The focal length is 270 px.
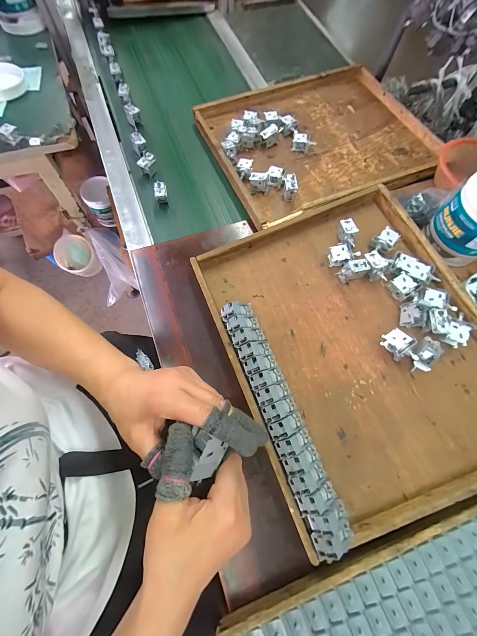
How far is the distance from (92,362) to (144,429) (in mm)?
97

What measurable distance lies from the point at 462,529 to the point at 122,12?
131.7 centimetres

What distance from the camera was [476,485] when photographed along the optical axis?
352 millimetres

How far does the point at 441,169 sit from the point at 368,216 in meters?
0.22

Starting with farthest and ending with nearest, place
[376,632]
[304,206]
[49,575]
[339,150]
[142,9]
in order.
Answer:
[142,9] > [339,150] > [304,206] > [376,632] > [49,575]

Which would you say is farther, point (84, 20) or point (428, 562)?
point (84, 20)

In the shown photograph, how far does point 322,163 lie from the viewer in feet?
1.99

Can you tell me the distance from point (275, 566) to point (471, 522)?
0.28m

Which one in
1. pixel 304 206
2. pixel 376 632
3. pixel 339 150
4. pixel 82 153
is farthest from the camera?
pixel 82 153

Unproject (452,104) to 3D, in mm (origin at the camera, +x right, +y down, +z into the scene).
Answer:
(695, -696, 866)

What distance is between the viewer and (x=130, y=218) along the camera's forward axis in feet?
1.85

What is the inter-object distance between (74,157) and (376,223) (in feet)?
4.08

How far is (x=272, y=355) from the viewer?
431 mm

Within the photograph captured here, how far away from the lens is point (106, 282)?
1.27 meters

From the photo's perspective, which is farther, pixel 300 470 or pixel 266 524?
pixel 266 524

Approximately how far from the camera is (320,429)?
1.367 ft

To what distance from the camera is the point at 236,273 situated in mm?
502

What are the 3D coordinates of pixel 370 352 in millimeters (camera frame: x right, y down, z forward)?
(218, 57, 440)

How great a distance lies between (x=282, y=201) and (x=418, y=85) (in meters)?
0.70

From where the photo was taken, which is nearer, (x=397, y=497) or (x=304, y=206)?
(x=397, y=497)

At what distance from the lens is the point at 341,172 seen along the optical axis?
0.59m

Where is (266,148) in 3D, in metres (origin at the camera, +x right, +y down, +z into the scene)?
(0.065, -0.392, 0.614)

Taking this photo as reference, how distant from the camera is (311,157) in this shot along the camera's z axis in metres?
0.61
